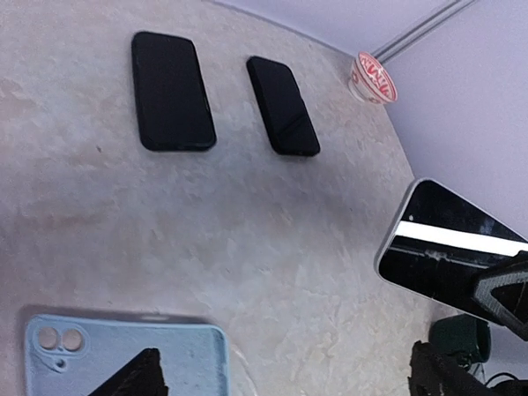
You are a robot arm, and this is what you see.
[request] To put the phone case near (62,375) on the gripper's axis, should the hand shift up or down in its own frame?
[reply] down
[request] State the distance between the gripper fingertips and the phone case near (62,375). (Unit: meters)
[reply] 0.169 m
